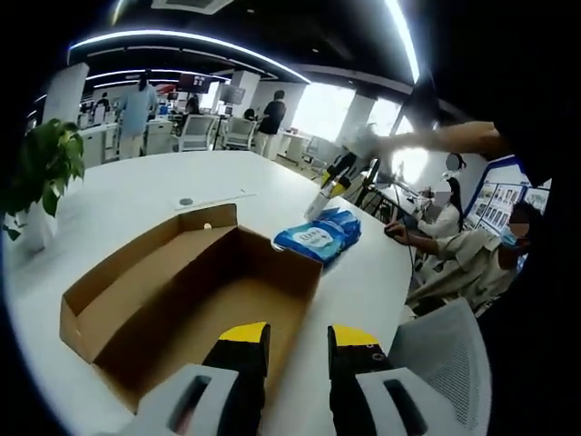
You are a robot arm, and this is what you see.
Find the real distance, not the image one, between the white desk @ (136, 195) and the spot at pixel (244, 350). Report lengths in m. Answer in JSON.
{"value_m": 0.583}
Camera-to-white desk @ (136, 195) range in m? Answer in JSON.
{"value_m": 0.399}
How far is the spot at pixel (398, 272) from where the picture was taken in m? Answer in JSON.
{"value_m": 0.509}
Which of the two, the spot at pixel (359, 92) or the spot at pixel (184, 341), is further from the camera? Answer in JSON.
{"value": "spot at pixel (359, 92)"}
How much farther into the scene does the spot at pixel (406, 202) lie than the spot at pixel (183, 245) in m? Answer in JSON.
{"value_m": 0.745}
